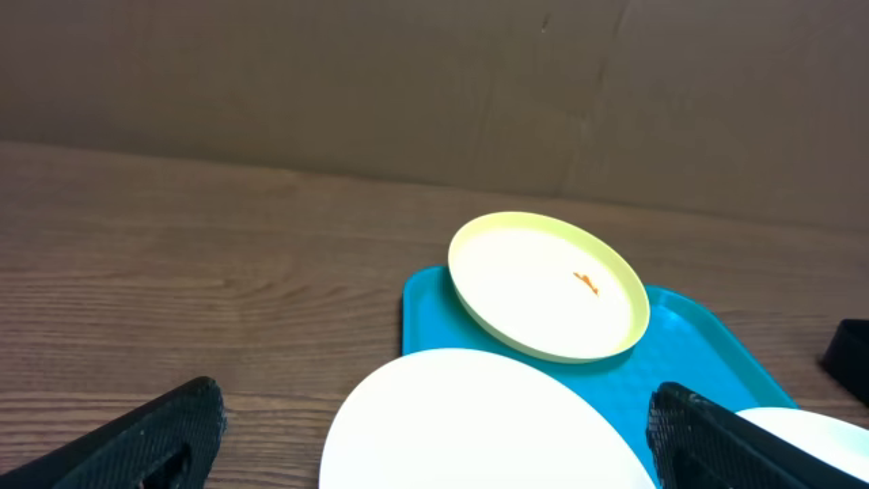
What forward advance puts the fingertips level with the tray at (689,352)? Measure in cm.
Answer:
about 23.8 cm
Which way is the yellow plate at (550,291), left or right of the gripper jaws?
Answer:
right
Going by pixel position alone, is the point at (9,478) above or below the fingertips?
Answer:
below
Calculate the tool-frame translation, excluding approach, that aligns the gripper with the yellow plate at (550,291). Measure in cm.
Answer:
10.7 cm right / 14.8 cm down
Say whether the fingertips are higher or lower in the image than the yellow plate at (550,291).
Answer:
lower
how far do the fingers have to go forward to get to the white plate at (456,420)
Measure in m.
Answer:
about 0.125 m
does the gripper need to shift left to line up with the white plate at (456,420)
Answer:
no
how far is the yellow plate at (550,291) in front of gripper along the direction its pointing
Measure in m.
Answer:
about 0.282 m
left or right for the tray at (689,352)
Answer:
right
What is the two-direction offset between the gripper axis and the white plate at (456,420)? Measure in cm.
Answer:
1.3 cm right / 14.3 cm down
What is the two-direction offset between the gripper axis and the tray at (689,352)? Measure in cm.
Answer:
22.5 cm right / 18.4 cm down
